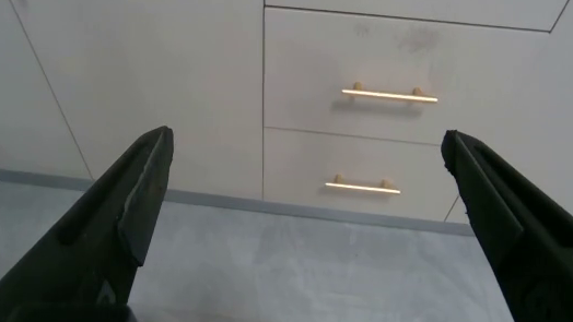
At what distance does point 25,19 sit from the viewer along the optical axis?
55.5cm

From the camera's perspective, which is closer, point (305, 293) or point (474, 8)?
point (474, 8)

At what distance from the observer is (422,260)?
0.81m

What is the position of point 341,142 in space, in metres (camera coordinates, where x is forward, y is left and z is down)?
(0.649, -0.100, -0.034)

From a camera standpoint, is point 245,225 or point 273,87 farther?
point 245,225

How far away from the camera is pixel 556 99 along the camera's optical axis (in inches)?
21.89

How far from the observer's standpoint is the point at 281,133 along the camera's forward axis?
653 mm

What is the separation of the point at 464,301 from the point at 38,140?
0.95m

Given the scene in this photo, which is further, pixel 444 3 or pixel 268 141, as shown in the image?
pixel 268 141

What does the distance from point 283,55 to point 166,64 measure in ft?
0.65

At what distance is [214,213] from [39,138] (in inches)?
16.23

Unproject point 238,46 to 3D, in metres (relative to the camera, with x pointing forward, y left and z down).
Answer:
(0.547, 0.074, -0.178)

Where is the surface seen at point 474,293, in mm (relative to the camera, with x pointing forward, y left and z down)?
(763, -396, 279)

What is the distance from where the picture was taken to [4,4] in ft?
1.78

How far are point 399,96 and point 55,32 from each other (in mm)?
564

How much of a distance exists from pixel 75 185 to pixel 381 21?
2.677 ft

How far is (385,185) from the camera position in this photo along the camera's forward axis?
2.331 feet

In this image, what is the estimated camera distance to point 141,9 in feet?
1.72

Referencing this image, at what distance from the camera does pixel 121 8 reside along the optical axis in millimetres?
525

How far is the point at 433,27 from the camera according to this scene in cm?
49.6

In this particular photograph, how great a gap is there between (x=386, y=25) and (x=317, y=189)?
36.0 cm
